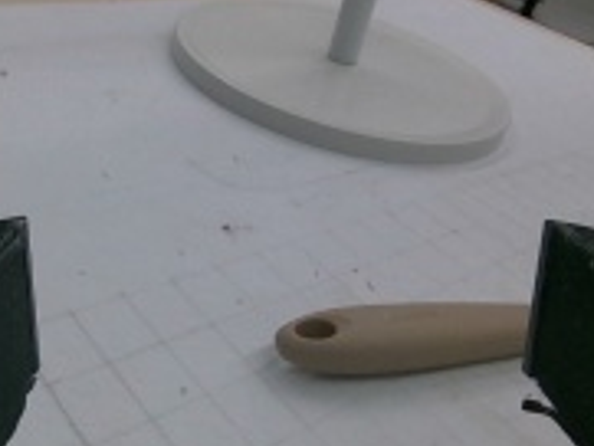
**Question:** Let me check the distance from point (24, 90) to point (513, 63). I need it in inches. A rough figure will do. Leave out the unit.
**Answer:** 15

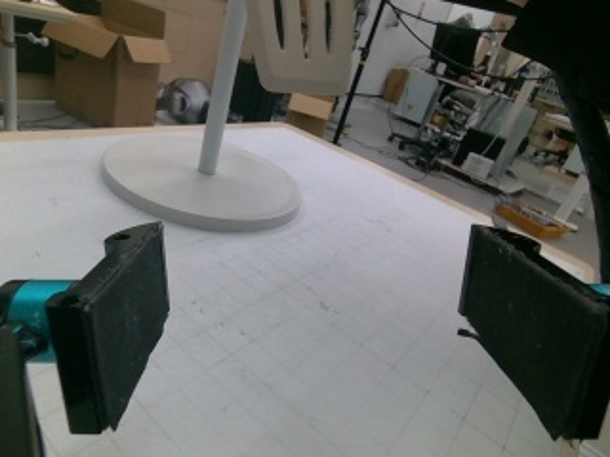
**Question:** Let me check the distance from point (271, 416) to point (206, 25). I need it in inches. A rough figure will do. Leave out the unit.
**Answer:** 125

